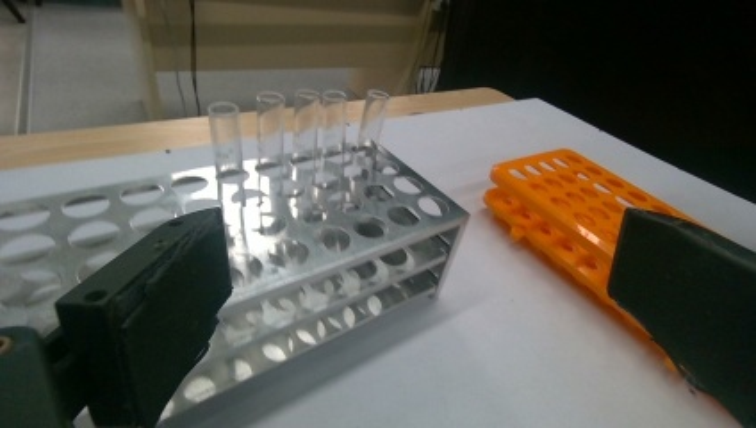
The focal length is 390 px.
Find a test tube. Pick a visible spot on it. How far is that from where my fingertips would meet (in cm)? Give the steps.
Where the fingertips would meet: pixel (412, 220), depth ≈ 11.2 cm
Test tube: pixel (221, 111), depth ≈ 20.1 cm
Ahead = object depth - fingertip depth = 20.1 - 11.2 = 8.9 cm
Right of the fingertips ≈ -9.1 cm
Down from the fingertips ≈ -5.5 cm
Distance = sqrt(ahead^2 + right^2 + down^2) = sqrt(8.9^2 + (-9.1)^2 + (-5.5)^2) = 13.9 cm
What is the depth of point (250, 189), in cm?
21.3
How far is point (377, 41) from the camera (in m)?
1.759
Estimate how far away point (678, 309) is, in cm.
7.6
